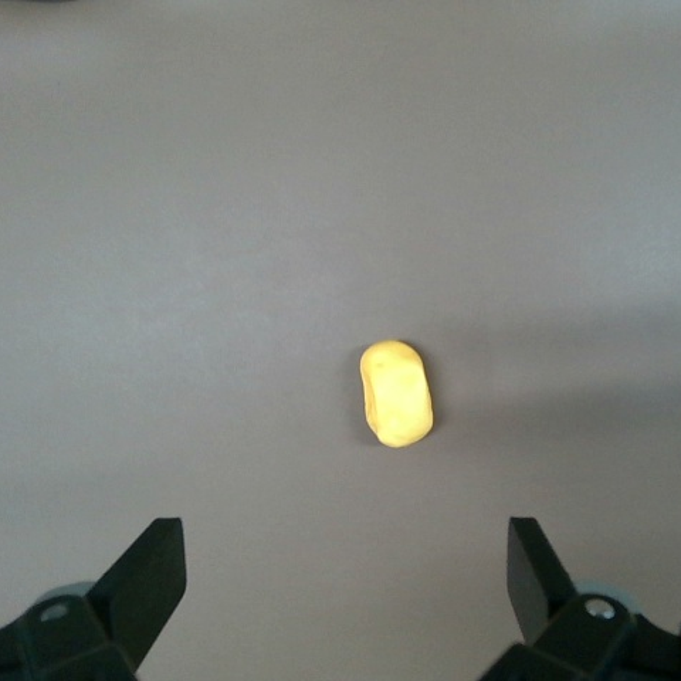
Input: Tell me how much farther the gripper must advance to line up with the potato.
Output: Approximately 0.264 m.
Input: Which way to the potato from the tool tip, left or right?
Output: My answer: right.
